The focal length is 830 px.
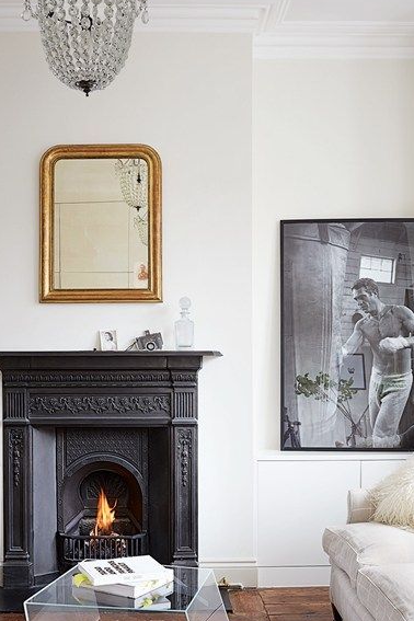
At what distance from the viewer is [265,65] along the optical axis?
4.81 meters

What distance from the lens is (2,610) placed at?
12.8 feet

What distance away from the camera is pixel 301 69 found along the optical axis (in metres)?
4.81

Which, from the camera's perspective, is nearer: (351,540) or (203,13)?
(351,540)

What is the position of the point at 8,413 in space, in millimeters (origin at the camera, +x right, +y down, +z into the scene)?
(-1039, 538, 4307)

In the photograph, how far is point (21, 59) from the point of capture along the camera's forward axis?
4.43m

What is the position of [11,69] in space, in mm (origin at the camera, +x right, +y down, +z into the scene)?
(-1036, -1276, 4436)

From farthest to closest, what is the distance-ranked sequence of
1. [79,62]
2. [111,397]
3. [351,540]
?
[111,397] > [351,540] > [79,62]

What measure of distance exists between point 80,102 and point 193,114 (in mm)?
602

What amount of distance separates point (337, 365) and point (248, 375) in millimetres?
552

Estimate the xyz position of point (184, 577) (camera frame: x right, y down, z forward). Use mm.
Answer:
(-84, 1005, 3082)

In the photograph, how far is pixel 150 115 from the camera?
175 inches

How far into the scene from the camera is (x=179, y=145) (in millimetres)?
4437

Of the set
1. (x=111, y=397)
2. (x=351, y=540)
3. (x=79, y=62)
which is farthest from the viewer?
(x=111, y=397)

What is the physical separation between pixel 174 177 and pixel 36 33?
3.50 ft

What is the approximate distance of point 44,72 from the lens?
444 cm

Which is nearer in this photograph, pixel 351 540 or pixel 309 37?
pixel 351 540

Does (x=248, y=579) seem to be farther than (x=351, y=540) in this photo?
Yes

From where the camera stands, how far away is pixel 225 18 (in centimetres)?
442

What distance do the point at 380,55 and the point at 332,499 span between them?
253 centimetres

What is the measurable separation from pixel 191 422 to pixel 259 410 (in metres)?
0.55

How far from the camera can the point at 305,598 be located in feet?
13.6

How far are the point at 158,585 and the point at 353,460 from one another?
5.79ft
